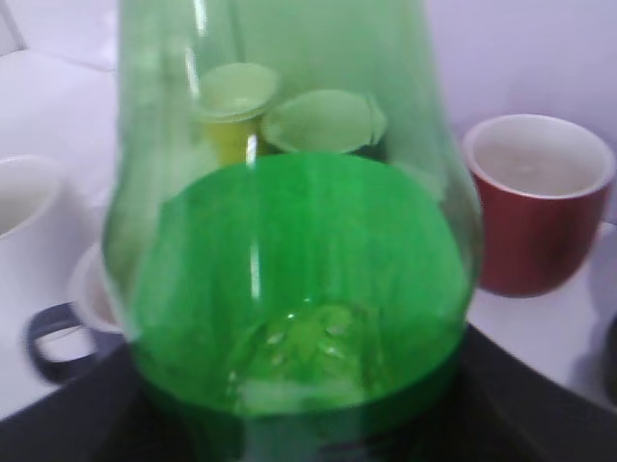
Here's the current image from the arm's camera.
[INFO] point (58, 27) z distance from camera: 61.2 cm
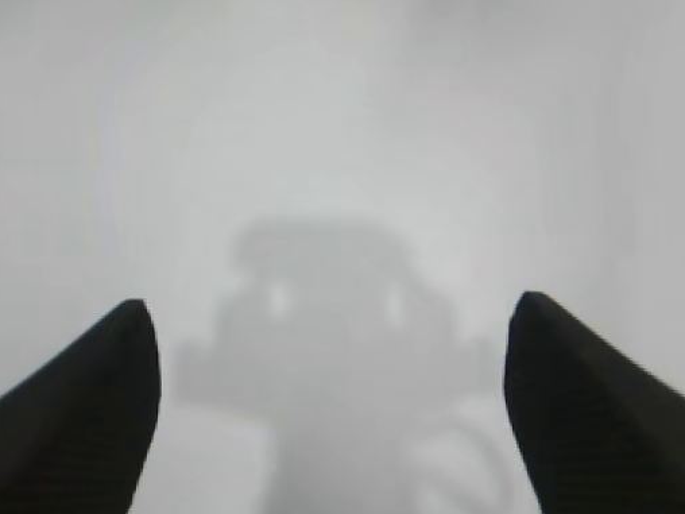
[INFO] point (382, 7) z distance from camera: 41.2 cm
